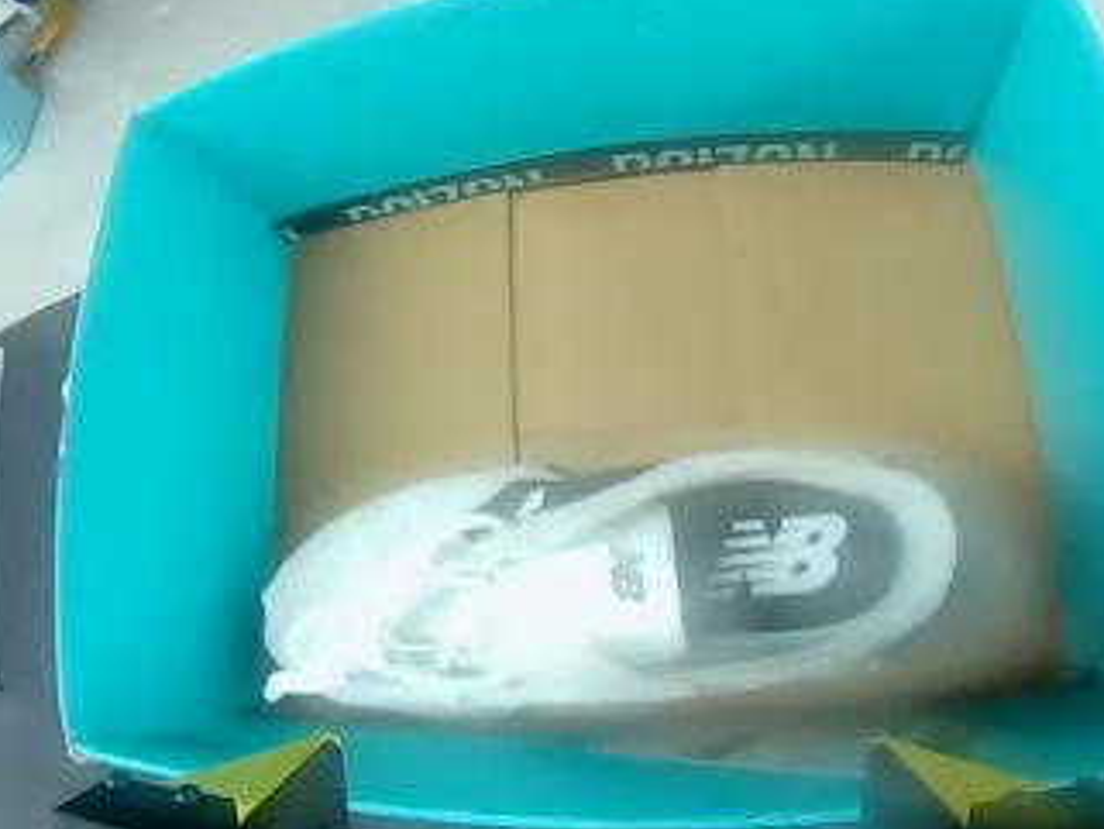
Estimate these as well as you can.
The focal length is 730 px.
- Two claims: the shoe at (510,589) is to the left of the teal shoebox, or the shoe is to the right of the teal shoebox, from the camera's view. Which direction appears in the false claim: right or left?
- Right.
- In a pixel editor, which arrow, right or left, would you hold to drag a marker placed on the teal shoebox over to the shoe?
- Left.
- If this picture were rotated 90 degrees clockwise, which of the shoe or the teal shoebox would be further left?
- The shoe.
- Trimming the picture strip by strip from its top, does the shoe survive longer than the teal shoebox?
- Yes.
